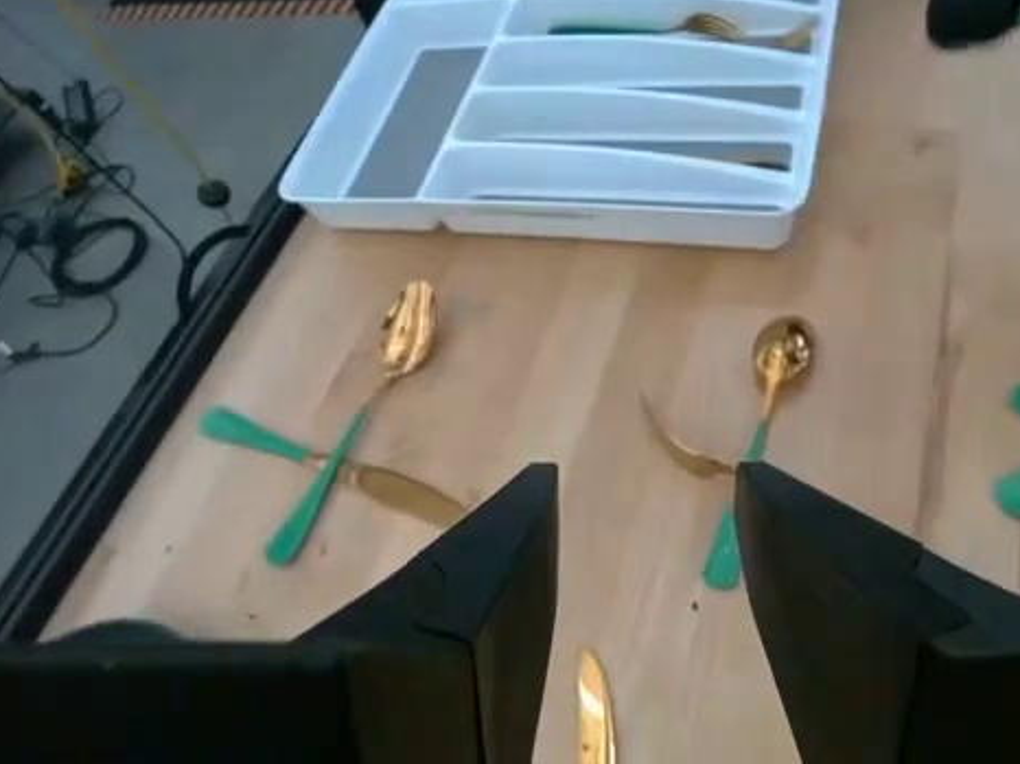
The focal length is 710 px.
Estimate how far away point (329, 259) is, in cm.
55.2
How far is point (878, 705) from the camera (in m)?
0.066
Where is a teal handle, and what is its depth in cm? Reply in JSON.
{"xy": [283, 548], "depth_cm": 43.2}
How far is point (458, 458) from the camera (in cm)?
43.7
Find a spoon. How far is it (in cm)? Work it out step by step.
Pixel: (410, 325)
Opposite edges: (289, 562), (433, 286)
Span in pixels = sqrt((433 - 289)^2 + (562 - 286)^2) = 311 px
Physical span: about 19.4 cm
Depth = focal length * physical span / span in pixels = 710 * 19.4 / 311 = 44.3 cm
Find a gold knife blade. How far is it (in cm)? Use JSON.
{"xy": [594, 695], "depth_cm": 34.9}
